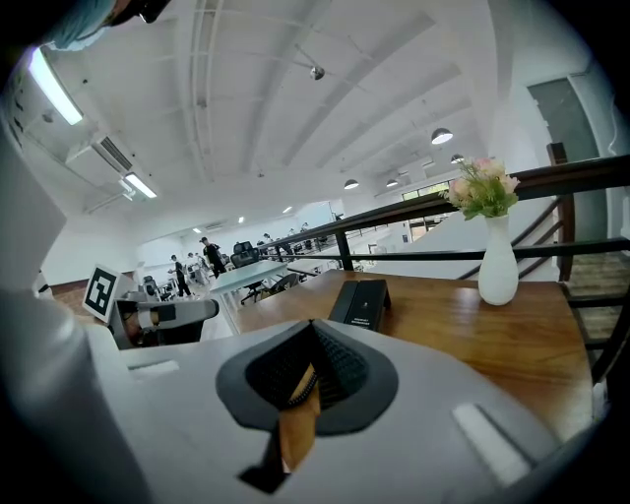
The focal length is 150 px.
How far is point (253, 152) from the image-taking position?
12.191ft

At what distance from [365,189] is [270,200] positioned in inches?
160.64

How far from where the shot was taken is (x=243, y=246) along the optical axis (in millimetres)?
2738

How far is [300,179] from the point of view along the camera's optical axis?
5.206 meters

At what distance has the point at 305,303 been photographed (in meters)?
0.599

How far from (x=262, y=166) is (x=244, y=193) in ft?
3.585

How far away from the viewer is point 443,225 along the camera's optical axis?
1434mm

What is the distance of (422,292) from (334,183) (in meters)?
5.955

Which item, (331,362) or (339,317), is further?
(339,317)

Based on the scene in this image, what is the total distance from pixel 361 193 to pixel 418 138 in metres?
3.058

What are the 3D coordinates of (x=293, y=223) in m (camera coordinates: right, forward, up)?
(-0.696, 5.799, 1.059)

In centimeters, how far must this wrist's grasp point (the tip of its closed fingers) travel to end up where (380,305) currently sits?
27.6

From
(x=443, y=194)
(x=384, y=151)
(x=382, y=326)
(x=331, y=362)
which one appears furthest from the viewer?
(x=384, y=151)

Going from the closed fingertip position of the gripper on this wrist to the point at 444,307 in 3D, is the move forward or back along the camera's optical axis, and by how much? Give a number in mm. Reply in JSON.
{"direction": "forward", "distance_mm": 200}

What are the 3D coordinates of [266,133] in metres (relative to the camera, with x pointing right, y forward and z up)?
(-1.161, 3.171, 3.026)

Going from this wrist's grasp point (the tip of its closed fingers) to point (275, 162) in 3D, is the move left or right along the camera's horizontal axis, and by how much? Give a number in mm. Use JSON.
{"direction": "left", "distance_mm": 1221}

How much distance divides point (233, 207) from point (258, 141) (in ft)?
7.426

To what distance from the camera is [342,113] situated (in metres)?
2.936

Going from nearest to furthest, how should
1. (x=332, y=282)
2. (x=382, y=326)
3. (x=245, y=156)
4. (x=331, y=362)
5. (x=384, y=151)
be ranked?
(x=331, y=362) < (x=382, y=326) < (x=332, y=282) < (x=245, y=156) < (x=384, y=151)

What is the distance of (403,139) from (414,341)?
5.920 metres

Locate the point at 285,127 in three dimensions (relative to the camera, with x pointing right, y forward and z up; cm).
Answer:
(-65.3, 316.4, 317.2)

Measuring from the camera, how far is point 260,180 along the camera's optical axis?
475.7 cm

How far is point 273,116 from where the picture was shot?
2704 mm

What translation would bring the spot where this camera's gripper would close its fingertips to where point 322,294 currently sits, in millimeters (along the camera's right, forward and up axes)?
(55, 537, -143)

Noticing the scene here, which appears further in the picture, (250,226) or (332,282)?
(250,226)

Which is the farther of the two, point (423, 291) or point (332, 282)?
point (332, 282)

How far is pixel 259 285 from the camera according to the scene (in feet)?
11.038
